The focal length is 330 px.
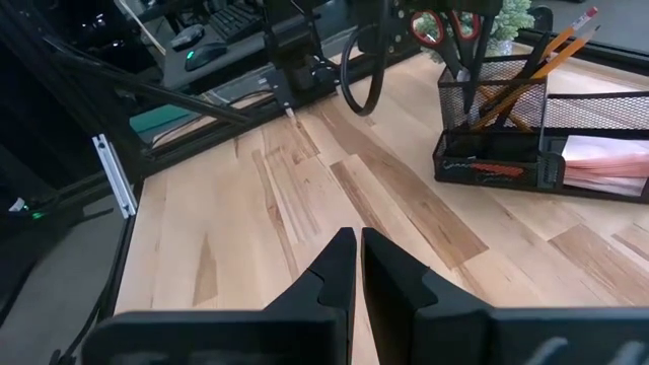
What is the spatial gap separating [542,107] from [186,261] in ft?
1.45

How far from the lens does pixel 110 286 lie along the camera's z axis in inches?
16.68

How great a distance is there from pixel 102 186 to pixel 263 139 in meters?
0.32

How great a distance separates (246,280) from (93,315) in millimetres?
197

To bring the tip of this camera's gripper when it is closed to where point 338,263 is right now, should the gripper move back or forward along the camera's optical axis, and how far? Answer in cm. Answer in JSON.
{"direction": "back", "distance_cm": 3.1}

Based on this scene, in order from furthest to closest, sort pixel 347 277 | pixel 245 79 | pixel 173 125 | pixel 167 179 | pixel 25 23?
pixel 245 79
pixel 173 125
pixel 167 179
pixel 25 23
pixel 347 277

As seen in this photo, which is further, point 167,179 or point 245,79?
point 245,79

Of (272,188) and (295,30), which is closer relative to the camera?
(272,188)

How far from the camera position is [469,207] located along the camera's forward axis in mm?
345

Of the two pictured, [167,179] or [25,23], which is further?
[167,179]

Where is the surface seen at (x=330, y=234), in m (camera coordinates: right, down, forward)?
(-0.001, 0.060, 0.376)

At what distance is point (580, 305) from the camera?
256mm

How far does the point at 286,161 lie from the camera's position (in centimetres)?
51.6

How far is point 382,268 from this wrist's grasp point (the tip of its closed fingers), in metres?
0.03

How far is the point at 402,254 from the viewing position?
8.2 cm

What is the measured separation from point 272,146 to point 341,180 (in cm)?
17.8

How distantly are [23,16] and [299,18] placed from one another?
39.0cm

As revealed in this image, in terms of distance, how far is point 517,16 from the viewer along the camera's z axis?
17.42 inches

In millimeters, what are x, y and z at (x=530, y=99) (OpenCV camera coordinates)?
(200, -82, 326)

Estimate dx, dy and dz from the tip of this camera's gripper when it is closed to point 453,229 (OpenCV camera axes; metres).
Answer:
(0.113, 0.029, 0.221)

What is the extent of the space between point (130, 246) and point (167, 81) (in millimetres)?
536

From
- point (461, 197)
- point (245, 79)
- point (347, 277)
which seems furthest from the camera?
point (245, 79)

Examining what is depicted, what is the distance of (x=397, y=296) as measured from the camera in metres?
0.07

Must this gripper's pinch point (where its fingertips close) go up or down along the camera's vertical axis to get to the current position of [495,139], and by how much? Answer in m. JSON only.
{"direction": "up", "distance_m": 0.067}

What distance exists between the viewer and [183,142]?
2.146ft

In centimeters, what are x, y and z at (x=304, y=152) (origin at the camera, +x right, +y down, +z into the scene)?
(-4.1, -4.7, 52.1)

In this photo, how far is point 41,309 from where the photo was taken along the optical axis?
1.71m
